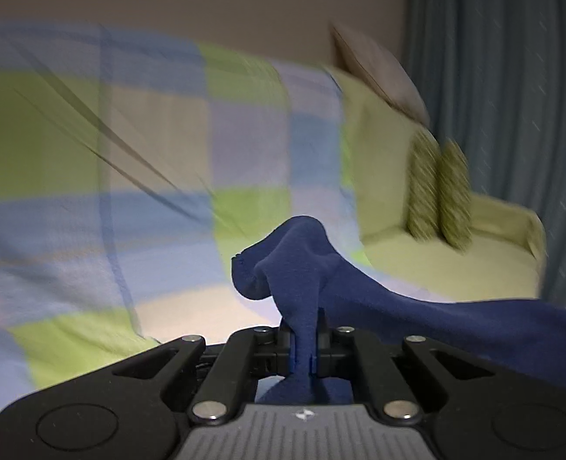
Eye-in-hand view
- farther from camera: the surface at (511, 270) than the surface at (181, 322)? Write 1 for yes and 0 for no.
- 1
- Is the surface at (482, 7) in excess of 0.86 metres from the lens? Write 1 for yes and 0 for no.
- 1
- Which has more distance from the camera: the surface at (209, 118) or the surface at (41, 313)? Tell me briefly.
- Probably the surface at (209, 118).
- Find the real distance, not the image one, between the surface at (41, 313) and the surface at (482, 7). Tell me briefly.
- 2.219 metres or so.
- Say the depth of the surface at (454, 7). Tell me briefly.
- 1.355 metres, roughly.
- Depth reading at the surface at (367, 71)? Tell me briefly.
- Around 1.144 metres.
